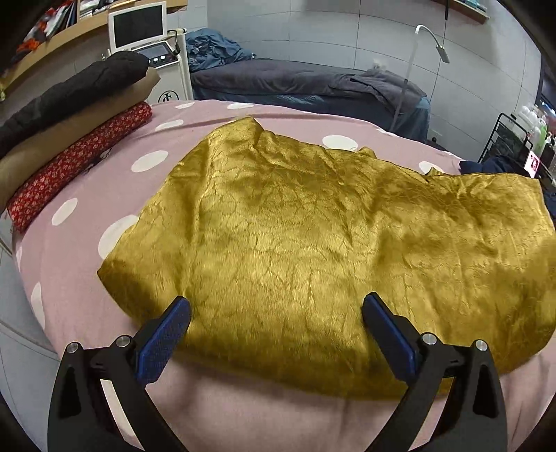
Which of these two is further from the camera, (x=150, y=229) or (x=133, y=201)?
(x=133, y=201)

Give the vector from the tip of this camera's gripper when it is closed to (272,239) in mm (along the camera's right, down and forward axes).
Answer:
(-3, -31, 3)

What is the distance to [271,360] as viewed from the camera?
0.100 meters

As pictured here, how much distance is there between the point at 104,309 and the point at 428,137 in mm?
1785

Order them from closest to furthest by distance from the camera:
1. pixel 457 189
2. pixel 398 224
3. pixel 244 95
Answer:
1. pixel 398 224
2. pixel 457 189
3. pixel 244 95

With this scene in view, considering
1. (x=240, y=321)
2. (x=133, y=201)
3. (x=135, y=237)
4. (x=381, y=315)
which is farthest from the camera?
(x=133, y=201)

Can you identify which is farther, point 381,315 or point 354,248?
point 354,248

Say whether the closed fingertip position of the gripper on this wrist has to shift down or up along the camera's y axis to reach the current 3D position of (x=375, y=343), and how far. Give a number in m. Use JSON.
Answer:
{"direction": "down", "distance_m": 0.025}

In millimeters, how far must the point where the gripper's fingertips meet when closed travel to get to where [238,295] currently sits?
27

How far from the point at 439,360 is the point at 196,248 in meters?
0.142

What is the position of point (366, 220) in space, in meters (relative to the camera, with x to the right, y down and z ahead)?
(0.068, -0.009, 0.152)

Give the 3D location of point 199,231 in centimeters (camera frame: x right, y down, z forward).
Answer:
(-5.3, -0.1, 13.9)

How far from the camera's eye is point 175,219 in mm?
142

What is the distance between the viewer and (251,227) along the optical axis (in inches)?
5.45

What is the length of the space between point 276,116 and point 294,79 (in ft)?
2.115

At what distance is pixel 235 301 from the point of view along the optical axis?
111 millimetres

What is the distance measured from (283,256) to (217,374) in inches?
4.21

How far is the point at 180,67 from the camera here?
0.814 m

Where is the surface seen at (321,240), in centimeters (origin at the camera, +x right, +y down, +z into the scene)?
(2.8, 0.5, 13.5)

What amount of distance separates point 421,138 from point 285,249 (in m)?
1.091

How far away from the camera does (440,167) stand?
1.146 feet

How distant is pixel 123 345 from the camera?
5.7cm

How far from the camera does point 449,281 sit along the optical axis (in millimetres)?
116

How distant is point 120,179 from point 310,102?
905 mm

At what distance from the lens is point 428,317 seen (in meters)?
0.104

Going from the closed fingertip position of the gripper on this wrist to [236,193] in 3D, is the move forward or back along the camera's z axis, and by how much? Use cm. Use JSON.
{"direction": "forward", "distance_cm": 2.6}

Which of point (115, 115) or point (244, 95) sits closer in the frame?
point (115, 115)
